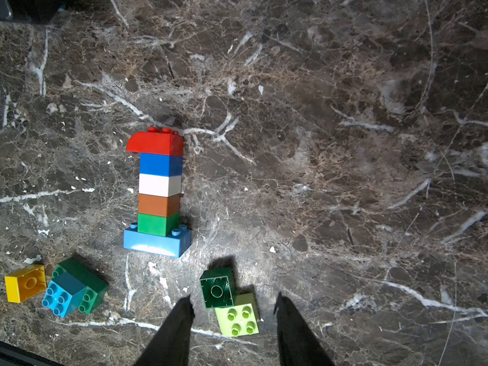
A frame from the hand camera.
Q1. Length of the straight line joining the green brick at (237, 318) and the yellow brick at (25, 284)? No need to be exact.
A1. around 27 centimetres

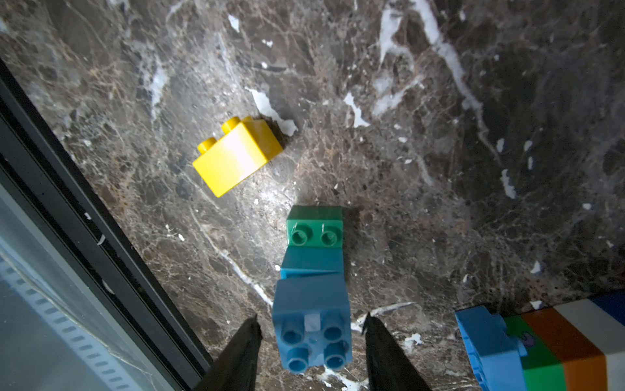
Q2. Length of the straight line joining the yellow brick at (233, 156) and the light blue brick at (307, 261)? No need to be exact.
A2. around 6 centimetres

